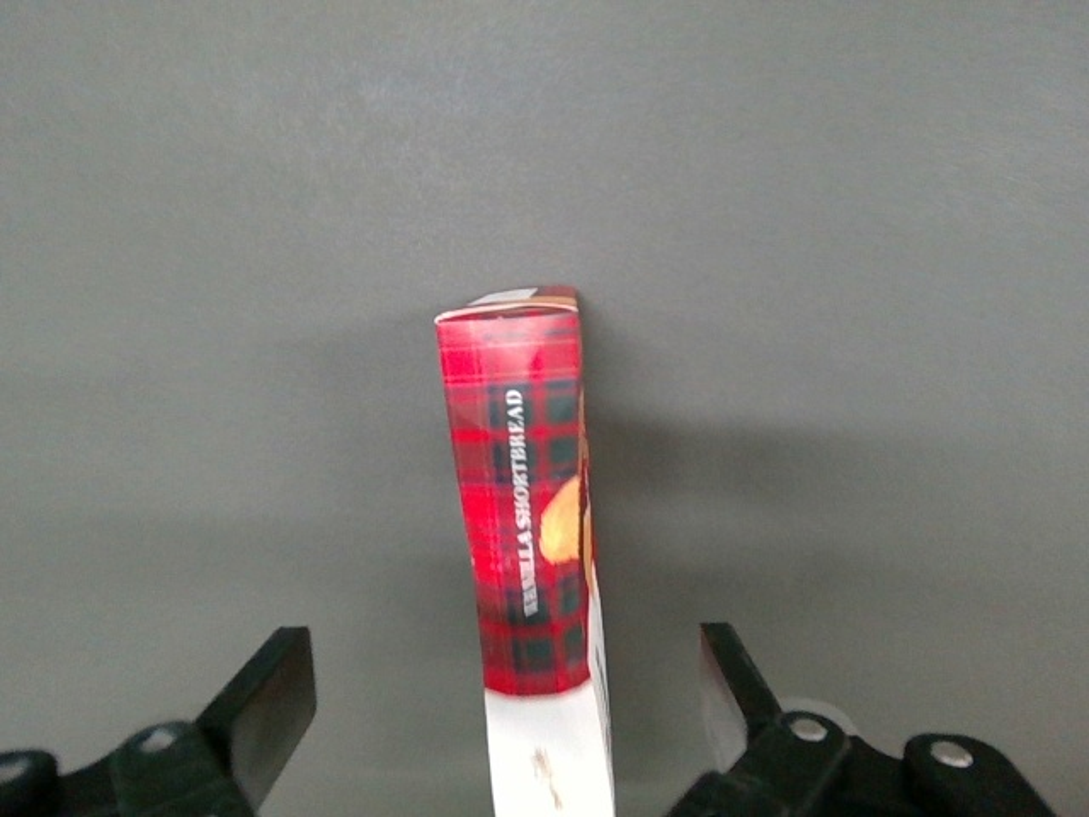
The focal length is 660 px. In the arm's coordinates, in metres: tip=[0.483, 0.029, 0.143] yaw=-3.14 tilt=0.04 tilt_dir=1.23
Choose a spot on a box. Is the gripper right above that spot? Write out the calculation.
Box: at (507, 348)
Spot straight below the gripper: (510, 562)
Gap right in the image ≈ 0.001 m
Gap up in the image ≈ 0.066 m
Image right, in the arm's axes = (cos(yaw), sin(yaw)) = (cos(-3.14), sin(-3.14)) = (-1.000, -0.002)
Image up, in the arm's axes = (-sin(yaw), cos(yaw)) = (0.002, -1.000)
Move = gap right · image right + gap up · image up = 0.001 · (-1.000, -0.002) + 0.066 · (0.002, -1.000) = (-0.001, -0.066) m
Goal = tip + move = (0.483, 0.029) + (-0.001, -0.066) = (0.482, -0.037) m
Length of the move = √((-0.001)² + (-0.066)²) = 0.066 m
Lined up (within 0.02 m)? 0.066 ≥ 0.02, so no
